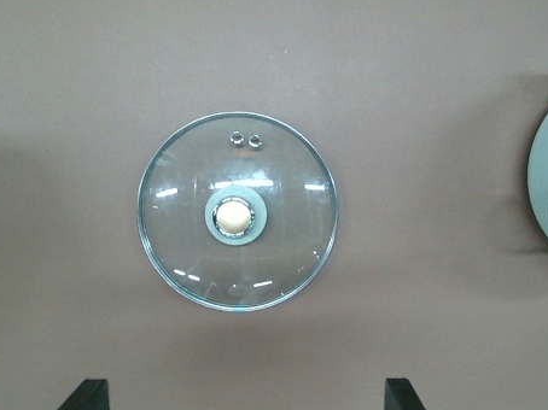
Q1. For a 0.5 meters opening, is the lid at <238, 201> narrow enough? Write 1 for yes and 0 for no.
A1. 1

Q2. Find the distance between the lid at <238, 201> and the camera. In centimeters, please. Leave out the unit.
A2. 50.6

